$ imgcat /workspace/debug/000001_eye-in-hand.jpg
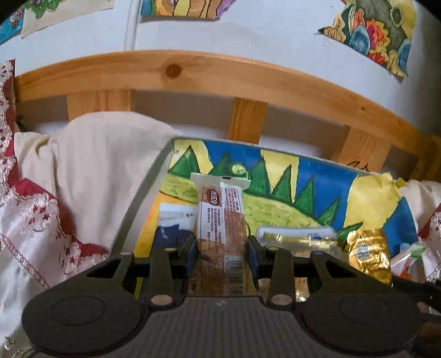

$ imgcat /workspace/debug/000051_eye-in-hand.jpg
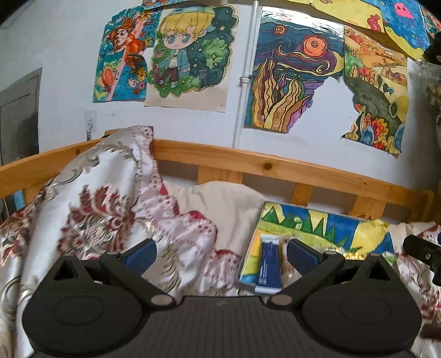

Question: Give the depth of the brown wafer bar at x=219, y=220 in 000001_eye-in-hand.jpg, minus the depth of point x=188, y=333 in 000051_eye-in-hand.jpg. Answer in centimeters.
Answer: 10.7 cm

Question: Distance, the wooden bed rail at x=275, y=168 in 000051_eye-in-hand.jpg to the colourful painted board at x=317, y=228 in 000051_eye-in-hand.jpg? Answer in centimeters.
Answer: roughly 18.6 cm

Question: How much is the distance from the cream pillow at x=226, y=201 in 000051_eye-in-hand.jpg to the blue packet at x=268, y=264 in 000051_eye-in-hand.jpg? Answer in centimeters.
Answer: roughly 18.6 cm

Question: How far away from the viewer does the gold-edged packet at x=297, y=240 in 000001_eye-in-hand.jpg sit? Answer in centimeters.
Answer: roughly 21.0 cm

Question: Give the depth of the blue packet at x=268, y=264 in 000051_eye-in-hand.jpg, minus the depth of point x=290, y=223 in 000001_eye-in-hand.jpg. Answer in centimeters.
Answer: 13.8 cm

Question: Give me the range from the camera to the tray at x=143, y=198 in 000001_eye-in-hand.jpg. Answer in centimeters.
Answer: roughly 21.3 cm

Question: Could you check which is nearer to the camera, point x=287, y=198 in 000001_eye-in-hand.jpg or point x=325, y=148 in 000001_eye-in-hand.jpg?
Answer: point x=287, y=198 in 000001_eye-in-hand.jpg

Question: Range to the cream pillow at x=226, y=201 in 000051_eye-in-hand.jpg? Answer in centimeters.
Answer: roughly 48.7 cm

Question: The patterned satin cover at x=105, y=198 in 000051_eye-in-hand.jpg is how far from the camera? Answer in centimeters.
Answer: roughly 31.4 cm

